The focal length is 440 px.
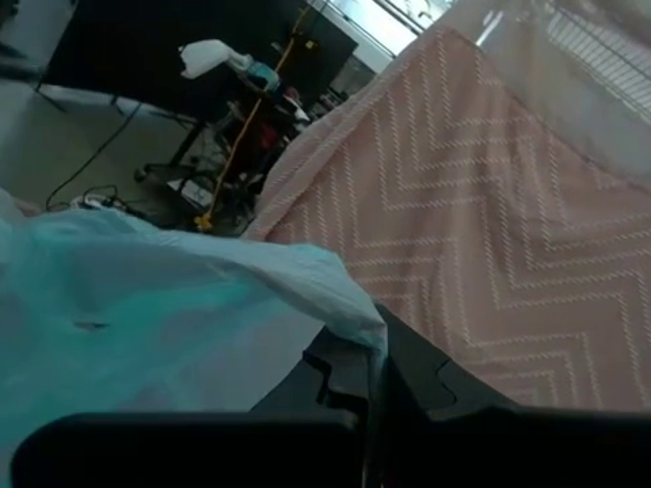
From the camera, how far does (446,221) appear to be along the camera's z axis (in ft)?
3.216

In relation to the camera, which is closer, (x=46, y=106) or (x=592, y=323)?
(x=592, y=323)

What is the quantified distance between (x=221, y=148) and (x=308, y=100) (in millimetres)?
946

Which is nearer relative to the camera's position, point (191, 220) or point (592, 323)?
point (592, 323)

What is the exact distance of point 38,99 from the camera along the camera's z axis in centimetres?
272.9

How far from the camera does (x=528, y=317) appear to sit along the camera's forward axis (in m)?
0.980

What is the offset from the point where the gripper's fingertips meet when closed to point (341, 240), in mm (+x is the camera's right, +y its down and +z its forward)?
(29, -27, 949)

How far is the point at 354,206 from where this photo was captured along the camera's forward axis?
104.0cm

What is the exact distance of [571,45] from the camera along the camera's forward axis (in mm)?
933

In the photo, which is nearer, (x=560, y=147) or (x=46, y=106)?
(x=560, y=147)

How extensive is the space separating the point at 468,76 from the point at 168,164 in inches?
98.88

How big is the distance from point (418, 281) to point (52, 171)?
2106 mm

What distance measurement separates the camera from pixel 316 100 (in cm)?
269.0

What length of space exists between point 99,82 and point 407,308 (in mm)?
3027

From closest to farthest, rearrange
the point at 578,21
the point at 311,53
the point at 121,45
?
the point at 578,21, the point at 311,53, the point at 121,45

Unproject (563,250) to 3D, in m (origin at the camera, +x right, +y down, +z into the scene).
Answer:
(0.509, 0.013, 0.947)

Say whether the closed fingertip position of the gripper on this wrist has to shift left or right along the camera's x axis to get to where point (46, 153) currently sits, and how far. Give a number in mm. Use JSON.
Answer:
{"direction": "left", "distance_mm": 1518}

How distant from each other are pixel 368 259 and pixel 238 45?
2.185 metres

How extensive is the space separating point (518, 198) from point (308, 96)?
1941 mm

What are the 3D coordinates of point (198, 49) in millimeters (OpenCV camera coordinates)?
(-694, -1065, 2383)

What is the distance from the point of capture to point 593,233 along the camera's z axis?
93.3 centimetres

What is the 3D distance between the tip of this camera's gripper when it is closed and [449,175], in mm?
917

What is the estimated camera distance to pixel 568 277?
951 mm

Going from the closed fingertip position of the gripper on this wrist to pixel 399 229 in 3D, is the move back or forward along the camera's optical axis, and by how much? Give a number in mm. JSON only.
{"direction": "forward", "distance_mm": 907}

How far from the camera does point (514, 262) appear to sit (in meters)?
0.975

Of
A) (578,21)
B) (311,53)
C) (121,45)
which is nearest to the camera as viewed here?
(578,21)

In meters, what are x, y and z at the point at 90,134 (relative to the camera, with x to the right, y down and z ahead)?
(-1.534, -0.712, 2.816)
